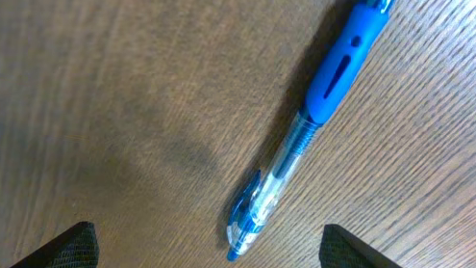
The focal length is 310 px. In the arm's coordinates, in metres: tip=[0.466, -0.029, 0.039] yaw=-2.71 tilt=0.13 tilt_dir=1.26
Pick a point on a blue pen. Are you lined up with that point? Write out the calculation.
Blue pen: pixel (258, 200)
Spot straight below the gripper: (219, 149)
Offset right in the image ≈ 0.018 m
Offset up in the image ≈ -0.020 m
Image right, in the arm's axes = (cos(yaw), sin(yaw)) = (cos(-2.71), sin(-2.71)) = (-0.908, -0.418)
Image up, in the arm's axes = (-sin(yaw), cos(yaw)) = (0.418, -0.908)
Move = offset right · image right + offset up · image up = 0.018 · (-0.908, -0.418) + (-0.020) · (0.418, -0.908) = (-0.025, 0.011) m
New position = tip + move = (0.466, -0.029) + (-0.025, 0.011) = (0.441, -0.018) m
Length of the move = √((-0.025)² + 0.011²) = 0.027 m
Lined up (within 0.02 m)? 0.027 ≥ 0.02, so no
